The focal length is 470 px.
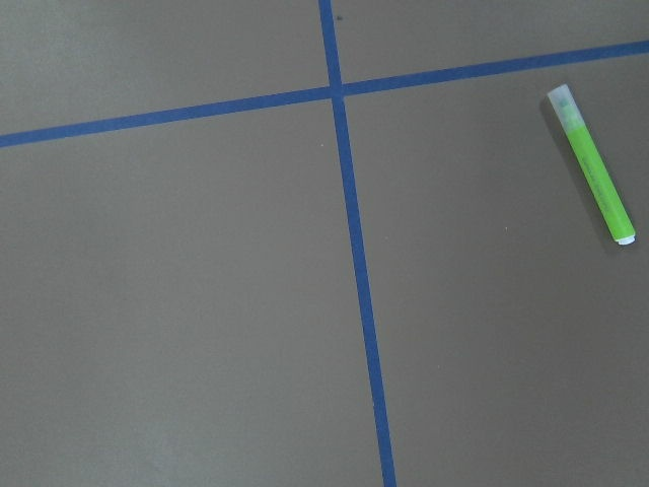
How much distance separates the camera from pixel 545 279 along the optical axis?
382mm

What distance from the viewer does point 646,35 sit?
379mm

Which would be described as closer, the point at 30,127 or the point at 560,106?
the point at 560,106

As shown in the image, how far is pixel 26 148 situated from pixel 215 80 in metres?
0.171

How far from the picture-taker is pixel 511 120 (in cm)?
38.4

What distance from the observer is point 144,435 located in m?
0.395

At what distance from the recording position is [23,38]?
0.399 metres

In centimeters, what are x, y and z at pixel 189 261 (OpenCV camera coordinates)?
(-11.3, 1.3, 39.3)

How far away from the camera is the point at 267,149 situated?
1.283 feet

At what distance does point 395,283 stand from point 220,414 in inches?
7.16

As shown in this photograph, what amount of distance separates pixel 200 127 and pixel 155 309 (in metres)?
0.157

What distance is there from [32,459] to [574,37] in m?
0.573

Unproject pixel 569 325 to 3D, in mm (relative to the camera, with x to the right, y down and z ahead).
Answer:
(198, 65, 381)

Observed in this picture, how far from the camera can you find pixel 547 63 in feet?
1.255

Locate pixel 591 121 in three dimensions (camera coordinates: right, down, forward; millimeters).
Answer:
(217, -101, 381)

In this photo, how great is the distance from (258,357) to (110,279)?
14.1 cm

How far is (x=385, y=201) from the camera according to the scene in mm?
387

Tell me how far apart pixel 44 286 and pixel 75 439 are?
132 millimetres

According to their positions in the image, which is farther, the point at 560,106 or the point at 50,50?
the point at 50,50

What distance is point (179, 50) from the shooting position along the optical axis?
1.293 ft
